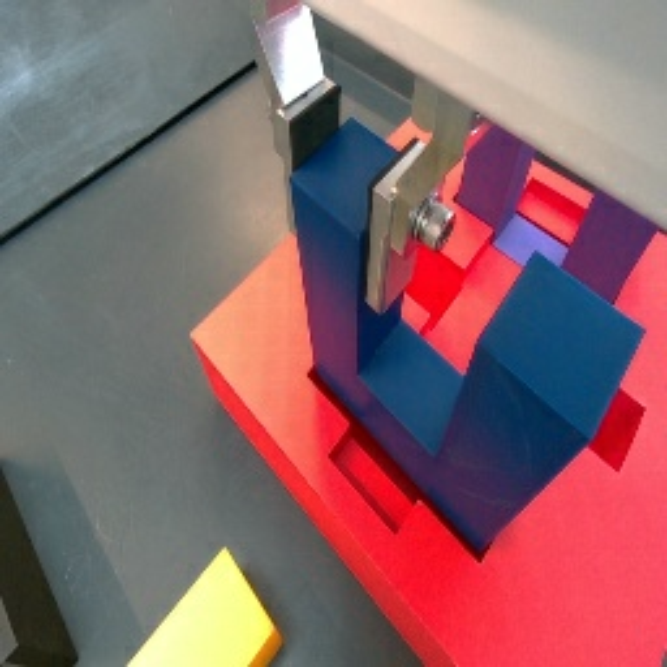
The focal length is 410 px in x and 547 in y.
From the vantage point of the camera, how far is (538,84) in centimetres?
6.4

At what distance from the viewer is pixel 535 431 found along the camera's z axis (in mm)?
106

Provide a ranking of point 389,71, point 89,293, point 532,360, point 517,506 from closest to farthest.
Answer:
point 532,360
point 517,506
point 89,293
point 389,71

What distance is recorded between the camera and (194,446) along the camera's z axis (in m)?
0.256

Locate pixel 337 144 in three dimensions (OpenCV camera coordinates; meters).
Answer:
(0.004, -0.049, 0.140)

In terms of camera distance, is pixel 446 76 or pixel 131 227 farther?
pixel 131 227

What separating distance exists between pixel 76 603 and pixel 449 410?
211mm

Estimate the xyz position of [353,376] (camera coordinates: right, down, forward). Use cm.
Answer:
(1.2, 1.5, 18.3)

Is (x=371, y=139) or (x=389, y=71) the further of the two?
(x=389, y=71)

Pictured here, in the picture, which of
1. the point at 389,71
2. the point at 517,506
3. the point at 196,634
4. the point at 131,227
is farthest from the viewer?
the point at 389,71

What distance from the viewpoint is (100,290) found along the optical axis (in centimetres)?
31.7

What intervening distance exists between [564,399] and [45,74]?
1.441 feet

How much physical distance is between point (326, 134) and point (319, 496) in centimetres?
11.7

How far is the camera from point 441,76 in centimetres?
7.5

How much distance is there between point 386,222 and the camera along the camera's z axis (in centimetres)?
11.5

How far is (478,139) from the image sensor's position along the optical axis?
234 mm

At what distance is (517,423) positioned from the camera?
0.111m

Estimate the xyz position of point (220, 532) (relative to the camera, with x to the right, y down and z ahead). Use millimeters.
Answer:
(-61, 86, 232)

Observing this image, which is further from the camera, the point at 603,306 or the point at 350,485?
the point at 350,485

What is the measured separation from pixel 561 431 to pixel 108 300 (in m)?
0.312

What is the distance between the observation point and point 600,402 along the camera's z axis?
3.80 inches

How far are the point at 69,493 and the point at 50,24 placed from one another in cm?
31.4

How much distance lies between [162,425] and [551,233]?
0.890ft
